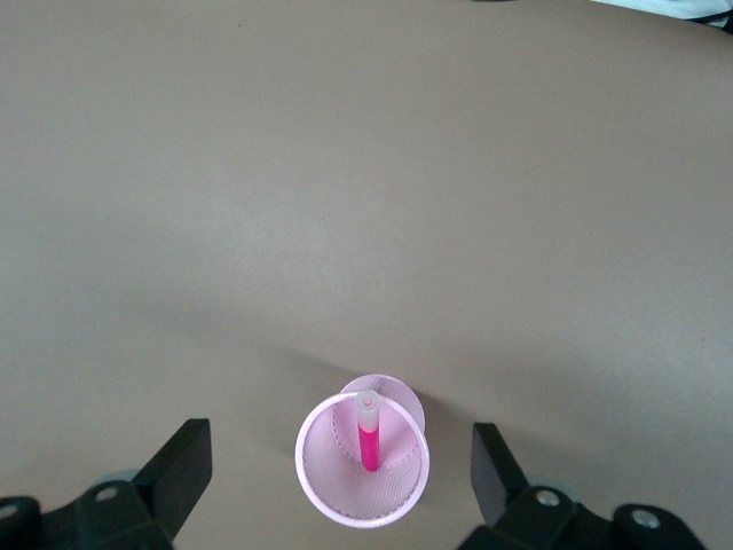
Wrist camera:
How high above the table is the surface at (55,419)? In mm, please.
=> 0mm.
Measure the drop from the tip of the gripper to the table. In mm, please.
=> 225mm.
